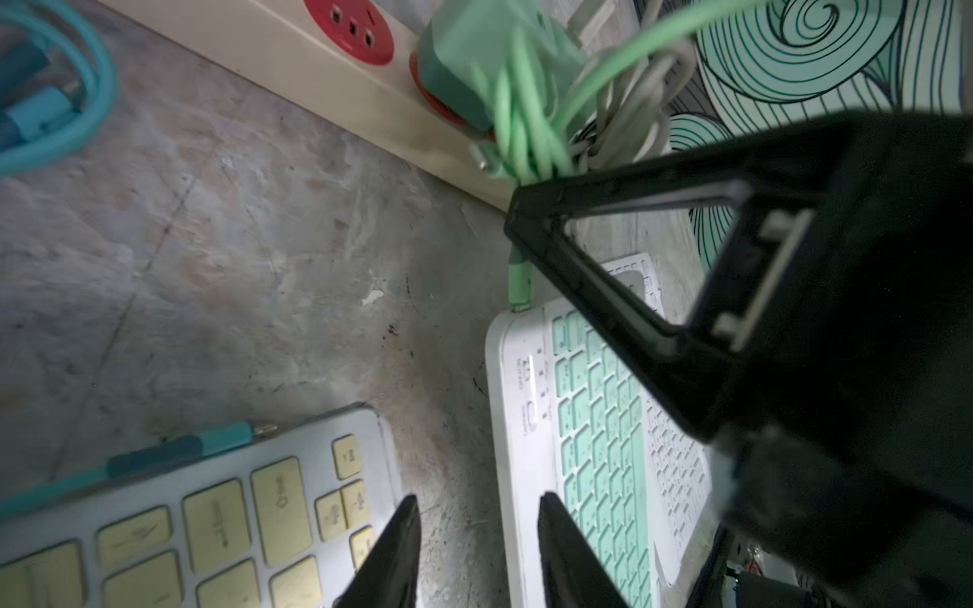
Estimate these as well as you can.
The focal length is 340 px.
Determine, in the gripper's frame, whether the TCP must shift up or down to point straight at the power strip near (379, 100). up
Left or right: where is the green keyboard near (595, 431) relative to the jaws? right
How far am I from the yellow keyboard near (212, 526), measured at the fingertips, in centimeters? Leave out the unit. 8.2
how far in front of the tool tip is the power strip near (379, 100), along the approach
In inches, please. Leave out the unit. 4.2
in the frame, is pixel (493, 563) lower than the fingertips yes
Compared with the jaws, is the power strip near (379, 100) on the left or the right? left
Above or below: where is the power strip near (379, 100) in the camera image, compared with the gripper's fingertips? above
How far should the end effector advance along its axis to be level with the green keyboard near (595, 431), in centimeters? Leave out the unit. 6.6
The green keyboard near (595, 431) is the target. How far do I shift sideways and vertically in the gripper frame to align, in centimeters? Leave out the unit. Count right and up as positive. (5.8, -4.1)
